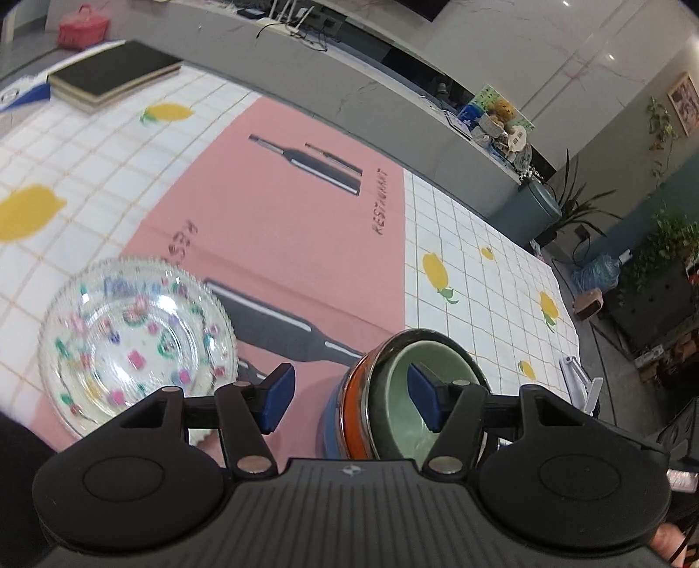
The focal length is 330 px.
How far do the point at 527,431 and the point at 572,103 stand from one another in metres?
2.069

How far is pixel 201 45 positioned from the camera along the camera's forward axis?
1.099 m

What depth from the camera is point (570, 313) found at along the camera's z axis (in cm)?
179.9

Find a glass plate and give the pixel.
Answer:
[136,345]

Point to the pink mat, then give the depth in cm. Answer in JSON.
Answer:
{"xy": [284, 227], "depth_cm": 34.3}

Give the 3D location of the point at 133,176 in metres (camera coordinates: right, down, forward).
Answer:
(-0.229, -0.122, 0.272)

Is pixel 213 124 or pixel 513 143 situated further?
pixel 513 143

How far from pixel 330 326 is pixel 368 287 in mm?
76

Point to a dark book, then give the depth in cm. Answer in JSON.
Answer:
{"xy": [114, 72], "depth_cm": 29.8}

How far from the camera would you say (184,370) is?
0.200 meters

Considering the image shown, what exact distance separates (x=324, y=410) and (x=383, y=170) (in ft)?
1.376

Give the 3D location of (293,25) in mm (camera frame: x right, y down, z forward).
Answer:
(-280, -1297, 1172)

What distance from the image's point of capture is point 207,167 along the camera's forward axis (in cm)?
33.2

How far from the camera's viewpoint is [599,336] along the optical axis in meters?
2.013

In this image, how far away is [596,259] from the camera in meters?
2.029

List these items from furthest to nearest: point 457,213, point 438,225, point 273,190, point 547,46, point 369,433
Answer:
point 547,46, point 457,213, point 438,225, point 273,190, point 369,433

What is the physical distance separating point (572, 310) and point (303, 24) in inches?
92.64

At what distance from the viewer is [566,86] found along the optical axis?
4.059 feet

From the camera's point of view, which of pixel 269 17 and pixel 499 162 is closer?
pixel 269 17

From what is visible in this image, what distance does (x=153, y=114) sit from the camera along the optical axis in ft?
1.078
